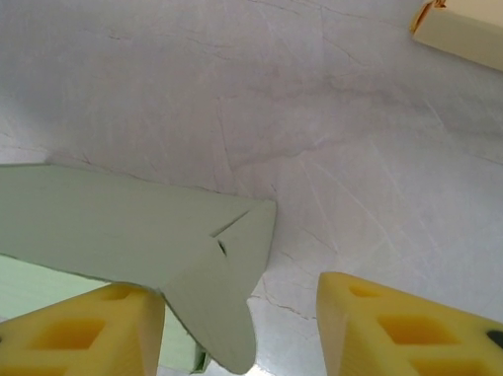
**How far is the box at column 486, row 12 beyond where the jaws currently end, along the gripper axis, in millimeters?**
96 mm

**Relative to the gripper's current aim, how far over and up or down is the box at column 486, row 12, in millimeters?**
Right 101 mm and up 53 mm

